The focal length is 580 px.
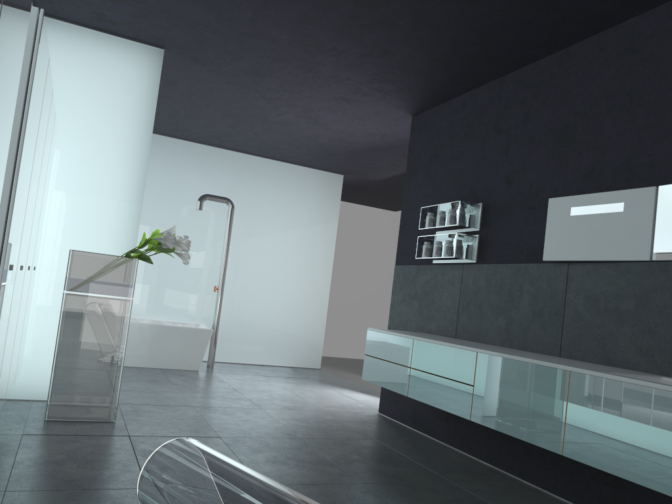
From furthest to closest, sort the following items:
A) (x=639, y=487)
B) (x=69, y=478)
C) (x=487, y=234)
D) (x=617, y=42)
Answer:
(x=487, y=234) → (x=617, y=42) → (x=639, y=487) → (x=69, y=478)

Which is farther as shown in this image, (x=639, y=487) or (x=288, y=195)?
(x=288, y=195)

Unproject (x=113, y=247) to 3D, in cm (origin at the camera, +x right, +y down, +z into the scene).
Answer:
(-229, -17, 600)

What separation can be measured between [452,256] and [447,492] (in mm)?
2636

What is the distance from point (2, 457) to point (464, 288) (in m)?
4.26

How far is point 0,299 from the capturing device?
282 centimetres

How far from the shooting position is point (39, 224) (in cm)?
480

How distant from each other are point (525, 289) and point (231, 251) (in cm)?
634

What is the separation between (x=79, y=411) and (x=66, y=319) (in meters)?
0.82

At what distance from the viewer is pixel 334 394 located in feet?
27.2

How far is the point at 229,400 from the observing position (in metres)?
6.91

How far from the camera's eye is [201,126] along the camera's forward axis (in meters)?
9.12

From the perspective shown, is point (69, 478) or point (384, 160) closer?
point (69, 478)

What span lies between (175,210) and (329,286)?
10.4ft

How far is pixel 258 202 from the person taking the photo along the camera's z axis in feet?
34.8

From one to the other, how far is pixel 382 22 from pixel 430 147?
2.15 m

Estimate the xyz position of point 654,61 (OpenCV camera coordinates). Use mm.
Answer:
(2359, -1505, 4308)

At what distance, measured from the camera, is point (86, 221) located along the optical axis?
5899 millimetres

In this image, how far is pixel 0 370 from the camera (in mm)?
3335

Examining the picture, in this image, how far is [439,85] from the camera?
6.35 meters

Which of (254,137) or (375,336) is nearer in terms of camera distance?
(375,336)

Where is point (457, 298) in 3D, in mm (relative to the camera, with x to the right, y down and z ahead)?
(1264, 357, 6075)

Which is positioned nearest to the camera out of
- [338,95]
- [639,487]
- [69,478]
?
[69,478]
